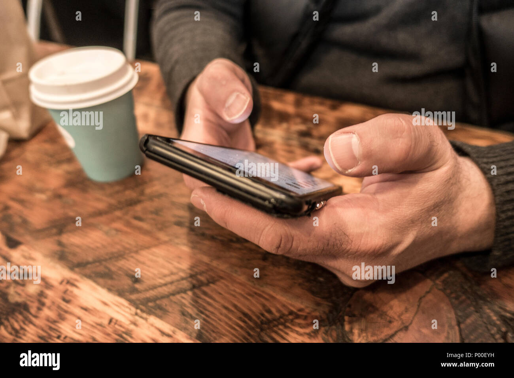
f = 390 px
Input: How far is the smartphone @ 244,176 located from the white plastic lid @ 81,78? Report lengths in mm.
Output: 203 millimetres
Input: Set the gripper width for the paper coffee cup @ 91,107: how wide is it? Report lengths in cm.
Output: 7.6 centimetres
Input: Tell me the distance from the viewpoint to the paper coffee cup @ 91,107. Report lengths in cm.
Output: 30.8 centimetres
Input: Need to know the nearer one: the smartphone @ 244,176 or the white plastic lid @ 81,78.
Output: the smartphone
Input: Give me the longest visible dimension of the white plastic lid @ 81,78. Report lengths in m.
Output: 0.086 metres
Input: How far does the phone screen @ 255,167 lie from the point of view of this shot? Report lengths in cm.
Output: 25.2 centimetres
